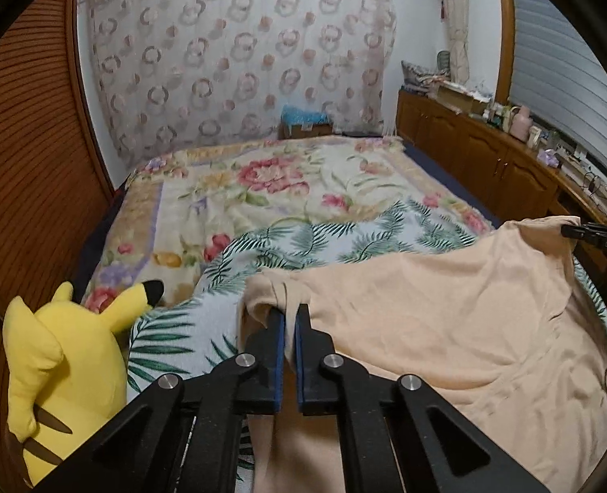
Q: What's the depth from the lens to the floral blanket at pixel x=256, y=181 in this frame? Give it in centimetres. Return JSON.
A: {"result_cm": 88.0}
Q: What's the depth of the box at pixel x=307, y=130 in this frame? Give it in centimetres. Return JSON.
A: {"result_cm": 153.7}
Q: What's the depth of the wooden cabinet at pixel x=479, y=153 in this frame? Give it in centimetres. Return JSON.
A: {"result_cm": 118.1}
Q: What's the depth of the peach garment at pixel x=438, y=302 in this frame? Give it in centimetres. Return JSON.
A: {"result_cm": 20.8}
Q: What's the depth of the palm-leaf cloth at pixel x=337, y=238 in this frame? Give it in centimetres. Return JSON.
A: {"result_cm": 52.4}
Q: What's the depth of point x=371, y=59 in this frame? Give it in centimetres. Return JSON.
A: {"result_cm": 143.6}
